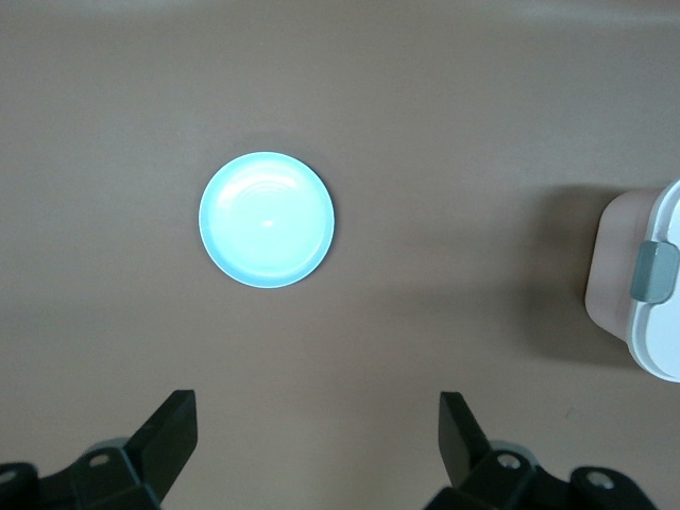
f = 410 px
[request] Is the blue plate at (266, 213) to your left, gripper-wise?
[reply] yes
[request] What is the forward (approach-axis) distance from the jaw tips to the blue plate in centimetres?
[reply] 42.1
